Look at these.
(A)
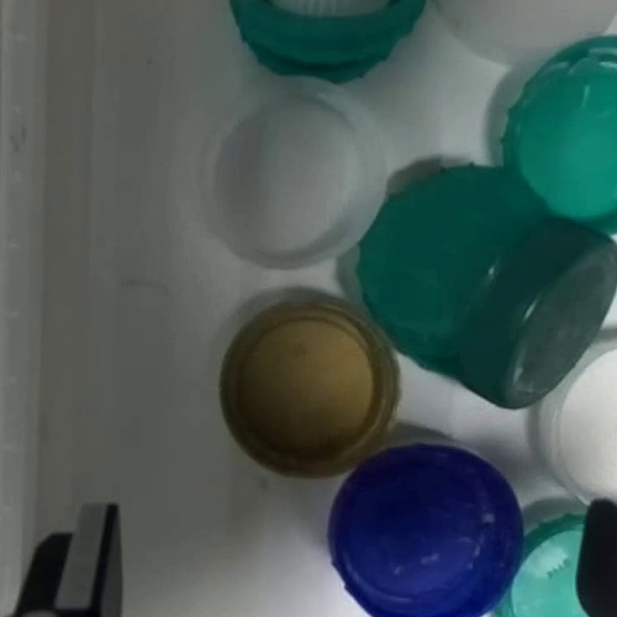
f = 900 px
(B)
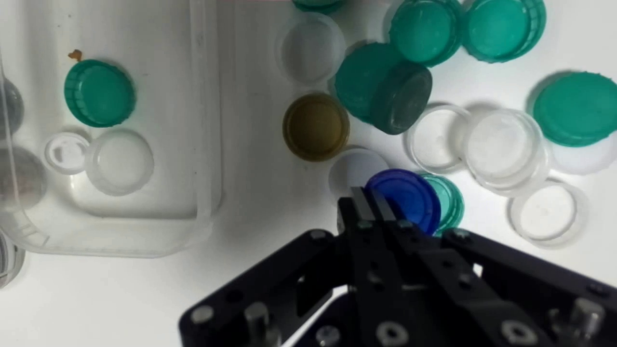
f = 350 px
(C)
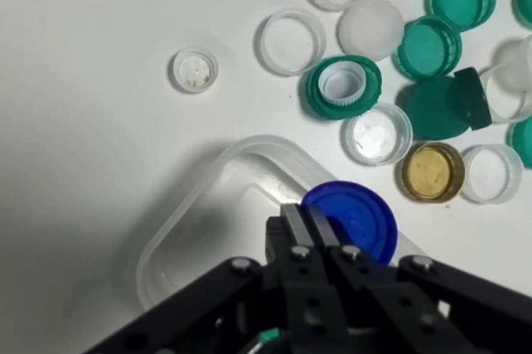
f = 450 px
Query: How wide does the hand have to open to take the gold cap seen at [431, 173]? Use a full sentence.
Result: Measured across, the gold cap seen at [431, 173] comes to 0.041 m.
